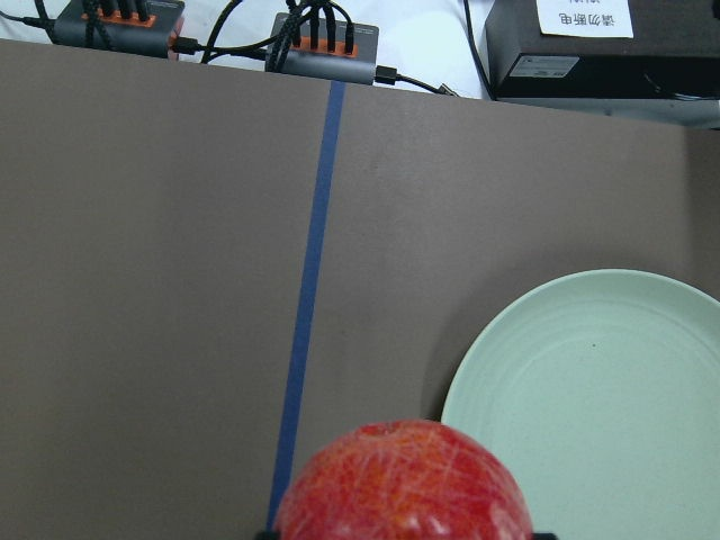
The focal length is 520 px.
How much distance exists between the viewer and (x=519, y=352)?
32.2cm

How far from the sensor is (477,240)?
0.344m

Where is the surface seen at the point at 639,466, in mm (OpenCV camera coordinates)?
(175, 124, 323)

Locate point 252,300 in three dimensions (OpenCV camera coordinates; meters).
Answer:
(-0.067, 0.020, 0.324)

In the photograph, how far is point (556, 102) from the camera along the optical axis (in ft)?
1.552

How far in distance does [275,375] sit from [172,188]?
5.34 inches

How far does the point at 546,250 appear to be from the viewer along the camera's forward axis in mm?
347

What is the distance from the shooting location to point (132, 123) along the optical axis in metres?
0.338

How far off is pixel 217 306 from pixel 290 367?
0.059 meters

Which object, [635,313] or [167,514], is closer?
[167,514]

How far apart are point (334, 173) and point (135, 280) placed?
14.2 cm

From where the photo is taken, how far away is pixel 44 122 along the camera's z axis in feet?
1.091

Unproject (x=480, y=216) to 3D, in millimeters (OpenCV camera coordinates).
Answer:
(81, -35, 348)

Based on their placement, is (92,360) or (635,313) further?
(635,313)

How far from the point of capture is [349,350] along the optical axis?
1.059ft

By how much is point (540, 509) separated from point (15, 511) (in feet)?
0.994

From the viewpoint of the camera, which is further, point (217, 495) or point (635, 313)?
point (635, 313)

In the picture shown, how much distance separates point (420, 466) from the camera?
0.562ft

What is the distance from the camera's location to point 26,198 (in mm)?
322

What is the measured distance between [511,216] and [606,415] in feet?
0.461

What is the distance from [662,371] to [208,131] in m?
0.332
